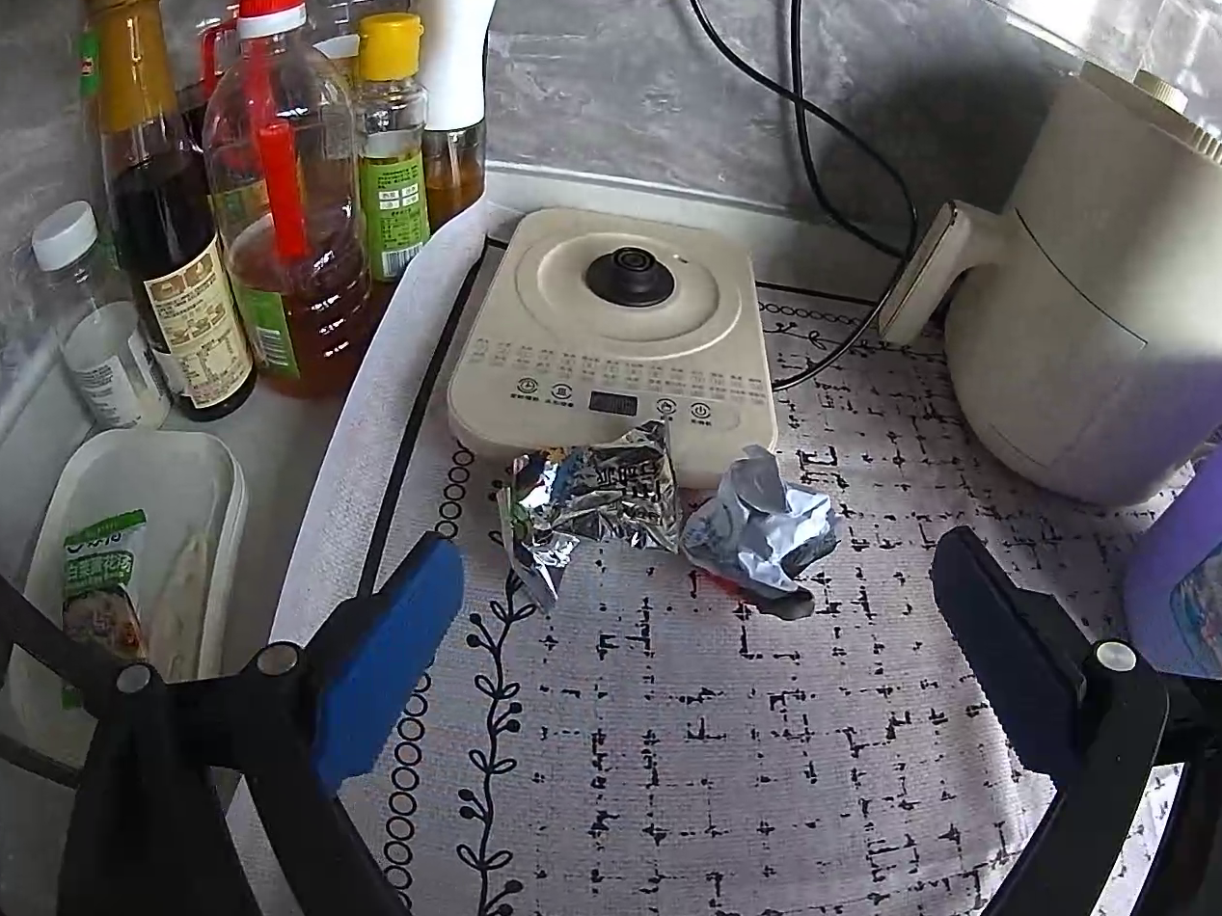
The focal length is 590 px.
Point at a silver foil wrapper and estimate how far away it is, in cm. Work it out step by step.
Pixel: (558, 498)
Edge pixels: (504, 540), (678, 495)
Apparent size = sqrt((678 - 504)^2 + (540 - 495)^2) = 180 px
Actual size: about 7.6 cm
Distance from the camera = focal length * actual size / apparent size = 590 * 7.6 / 180 = 24.9 cm
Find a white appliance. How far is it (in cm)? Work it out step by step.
Pixel: (607, 324)
Edge pixels: (473, 323), (768, 370)
Apparent size = sqrt((768 - 473)^2 + (370 - 323)^2) = 299 px
Actual size: about 16.9 cm
Distance from the camera = focal length * actual size / apparent size = 590 * 16.9 / 299 = 33.3 cm
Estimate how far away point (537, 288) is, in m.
0.349
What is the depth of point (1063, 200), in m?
0.292
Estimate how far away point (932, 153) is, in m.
0.415
